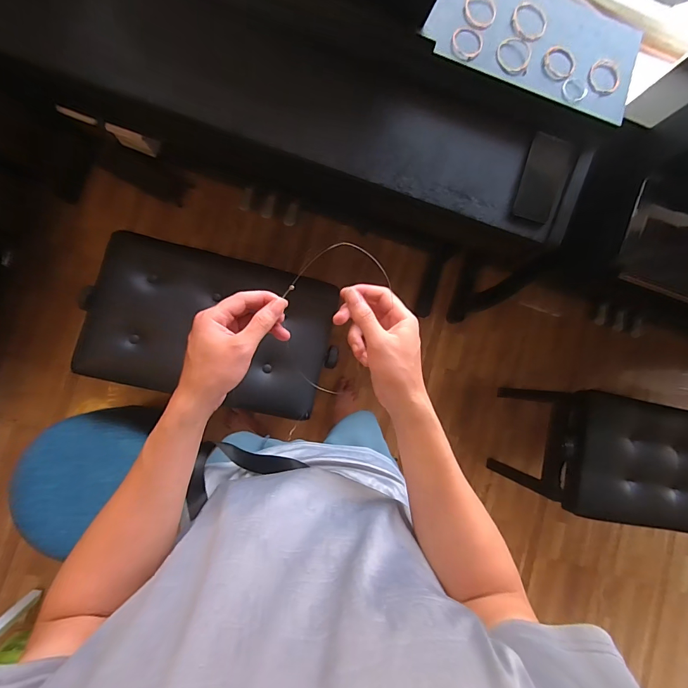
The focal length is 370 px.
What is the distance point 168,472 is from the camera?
35.6 centimetres

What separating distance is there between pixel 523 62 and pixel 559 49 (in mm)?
81

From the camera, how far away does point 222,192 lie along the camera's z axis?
149.9 centimetres

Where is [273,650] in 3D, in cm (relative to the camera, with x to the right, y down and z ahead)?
(-4.1, 17.9, 21.8)

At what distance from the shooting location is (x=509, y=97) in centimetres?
69.2

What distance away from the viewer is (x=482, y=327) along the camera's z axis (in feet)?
5.193

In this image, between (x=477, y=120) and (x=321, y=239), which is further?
(x=321, y=239)

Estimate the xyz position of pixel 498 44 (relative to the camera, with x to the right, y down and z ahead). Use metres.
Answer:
(0.279, -0.541, 0.673)

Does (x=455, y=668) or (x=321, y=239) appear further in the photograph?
(x=321, y=239)

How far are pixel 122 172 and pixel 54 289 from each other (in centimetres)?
51.6

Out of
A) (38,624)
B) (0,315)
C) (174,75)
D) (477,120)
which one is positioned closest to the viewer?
(38,624)

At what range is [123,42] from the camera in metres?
0.733

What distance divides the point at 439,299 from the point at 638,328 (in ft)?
3.220

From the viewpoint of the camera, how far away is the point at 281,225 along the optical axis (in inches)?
58.87

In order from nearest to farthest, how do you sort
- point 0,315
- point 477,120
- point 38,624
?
point 38,624 < point 477,120 < point 0,315

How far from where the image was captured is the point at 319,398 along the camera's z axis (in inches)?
55.39

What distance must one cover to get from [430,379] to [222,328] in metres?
1.382

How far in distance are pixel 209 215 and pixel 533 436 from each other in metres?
1.647

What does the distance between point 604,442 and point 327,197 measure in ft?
4.194

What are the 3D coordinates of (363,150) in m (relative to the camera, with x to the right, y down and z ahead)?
(0.037, -0.363, 0.698)

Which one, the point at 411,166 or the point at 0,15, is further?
the point at 0,15

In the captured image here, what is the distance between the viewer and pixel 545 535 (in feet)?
5.186

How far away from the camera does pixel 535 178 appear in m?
0.738
